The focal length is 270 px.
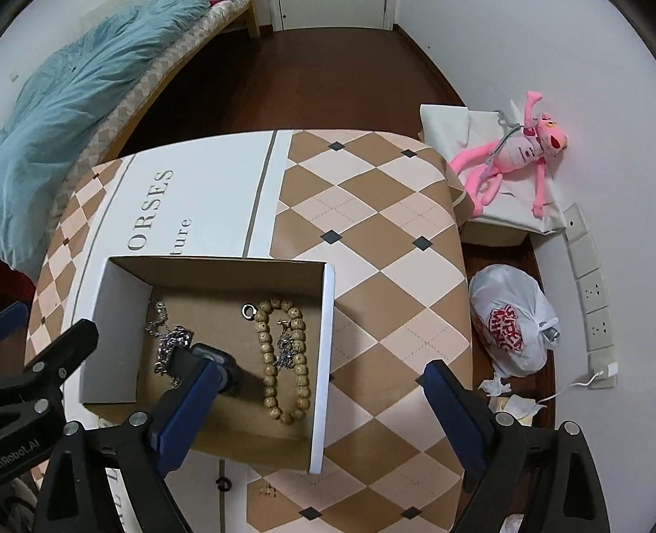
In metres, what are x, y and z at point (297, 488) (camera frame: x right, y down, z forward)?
(-0.023, 0.171, 0.157)

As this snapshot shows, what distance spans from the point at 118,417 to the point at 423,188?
1.114 ft

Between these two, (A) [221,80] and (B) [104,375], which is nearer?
(B) [104,375]

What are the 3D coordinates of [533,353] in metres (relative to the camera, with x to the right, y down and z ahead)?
(0.471, 0.185, 0.461)

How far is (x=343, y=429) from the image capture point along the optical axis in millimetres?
178

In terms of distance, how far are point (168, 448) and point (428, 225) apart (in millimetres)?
254

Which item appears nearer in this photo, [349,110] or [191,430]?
[191,430]

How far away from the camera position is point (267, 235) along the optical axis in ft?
0.797

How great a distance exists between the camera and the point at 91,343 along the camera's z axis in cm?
9.8

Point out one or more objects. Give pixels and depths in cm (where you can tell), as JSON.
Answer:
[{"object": "open cardboard box", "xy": [327, 340], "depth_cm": 13.7}, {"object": "small dark ring", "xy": [224, 485]}, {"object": "silver chain", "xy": [169, 340]}, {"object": "white plastic bag", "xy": [511, 322], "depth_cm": 45.8}, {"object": "wooden bead bracelet", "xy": [279, 362]}, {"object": "table", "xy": [366, 235], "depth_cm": 24.1}]

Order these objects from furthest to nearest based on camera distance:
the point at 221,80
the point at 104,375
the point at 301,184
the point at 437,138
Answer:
the point at 221,80 > the point at 437,138 > the point at 301,184 > the point at 104,375

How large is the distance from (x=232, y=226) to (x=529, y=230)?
0.679 meters

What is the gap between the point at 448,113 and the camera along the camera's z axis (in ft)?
2.195

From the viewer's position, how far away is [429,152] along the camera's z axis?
0.941 ft

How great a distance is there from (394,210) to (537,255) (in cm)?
65.6

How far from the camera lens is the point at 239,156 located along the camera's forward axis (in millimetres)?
286

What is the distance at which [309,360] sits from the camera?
197 millimetres

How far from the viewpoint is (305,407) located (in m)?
0.180
